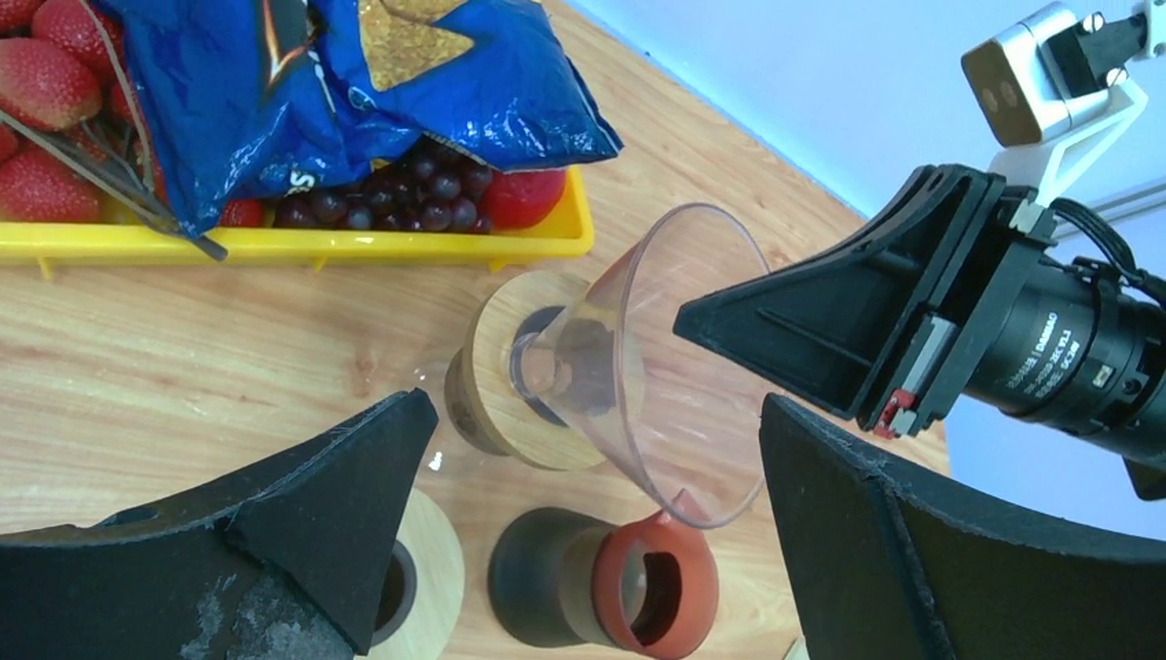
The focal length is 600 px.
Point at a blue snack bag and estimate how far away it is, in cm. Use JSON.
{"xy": [297, 88], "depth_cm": 27.6}
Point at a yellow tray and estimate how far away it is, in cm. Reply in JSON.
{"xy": [118, 244], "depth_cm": 26.5}
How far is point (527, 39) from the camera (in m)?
0.350
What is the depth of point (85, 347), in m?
0.297
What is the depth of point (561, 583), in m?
0.335
